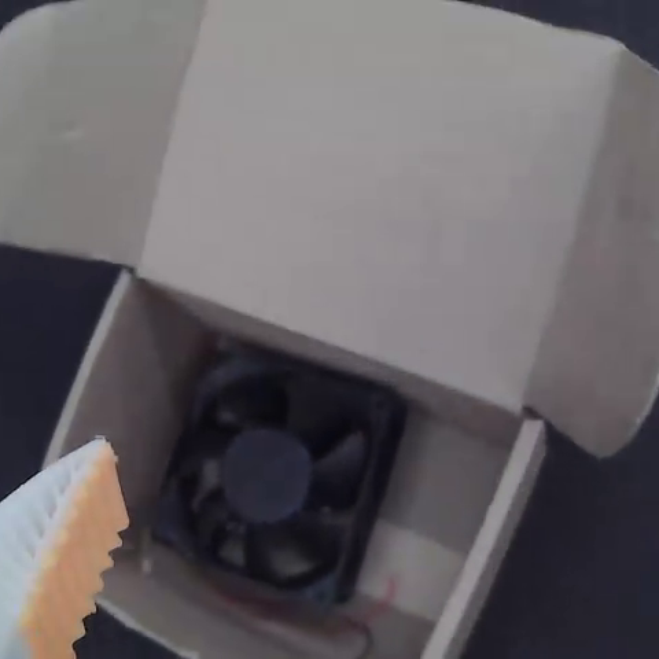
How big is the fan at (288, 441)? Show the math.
Actual span ≈ 9.8 cm
Edges: (246, 578), (312, 367)
Apparent span = √((312 - 246)² + (578 - 367)²) = 221 px
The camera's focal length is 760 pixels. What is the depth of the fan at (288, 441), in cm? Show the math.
Distance from the camera = focal length · actual span / apparent span = 760 · 9.8 / 221 = 33.7 cm
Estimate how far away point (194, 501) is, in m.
0.330
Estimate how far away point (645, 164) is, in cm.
18.9
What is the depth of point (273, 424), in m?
0.327
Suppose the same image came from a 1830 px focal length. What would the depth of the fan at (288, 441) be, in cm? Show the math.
Distance from the camera = focal length · actual span / apparent span = 1830 · 9.8 / 221 = 81.1 cm
